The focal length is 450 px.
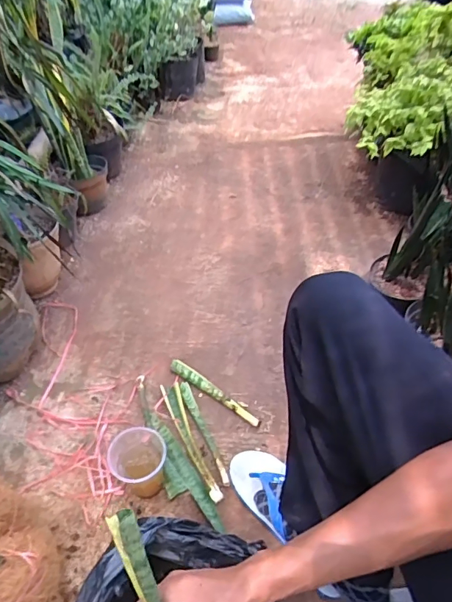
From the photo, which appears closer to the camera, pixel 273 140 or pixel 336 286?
pixel 336 286

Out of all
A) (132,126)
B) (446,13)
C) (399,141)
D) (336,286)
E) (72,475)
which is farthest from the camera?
(132,126)

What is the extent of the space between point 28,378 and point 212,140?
114.3 cm

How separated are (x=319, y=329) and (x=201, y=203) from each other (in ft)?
3.35

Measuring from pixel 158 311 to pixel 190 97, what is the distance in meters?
1.26

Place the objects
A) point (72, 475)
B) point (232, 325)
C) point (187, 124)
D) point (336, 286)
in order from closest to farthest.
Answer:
1. point (336, 286)
2. point (72, 475)
3. point (232, 325)
4. point (187, 124)

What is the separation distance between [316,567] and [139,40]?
1.71 meters

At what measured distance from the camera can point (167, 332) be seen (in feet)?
3.38

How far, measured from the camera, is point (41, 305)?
1.08m

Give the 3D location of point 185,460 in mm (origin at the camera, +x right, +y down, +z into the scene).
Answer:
(-73, 288, 795)

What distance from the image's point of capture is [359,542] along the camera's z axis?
38.9 centimetres

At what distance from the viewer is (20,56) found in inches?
30.80

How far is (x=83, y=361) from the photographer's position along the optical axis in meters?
0.97

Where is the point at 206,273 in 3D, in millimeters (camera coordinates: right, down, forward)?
(-50, -70, 1165)

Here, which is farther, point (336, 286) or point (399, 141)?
point (399, 141)

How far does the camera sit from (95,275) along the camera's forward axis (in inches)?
45.85

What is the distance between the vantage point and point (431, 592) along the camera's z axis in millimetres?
380

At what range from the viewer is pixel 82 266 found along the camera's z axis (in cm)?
115.2

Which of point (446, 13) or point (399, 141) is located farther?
point (446, 13)

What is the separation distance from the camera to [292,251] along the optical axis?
4.046 feet

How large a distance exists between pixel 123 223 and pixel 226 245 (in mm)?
325

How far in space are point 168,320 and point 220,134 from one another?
983 millimetres

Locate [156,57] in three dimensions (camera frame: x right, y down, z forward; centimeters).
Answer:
(-24.9, -87.1, 164.6)
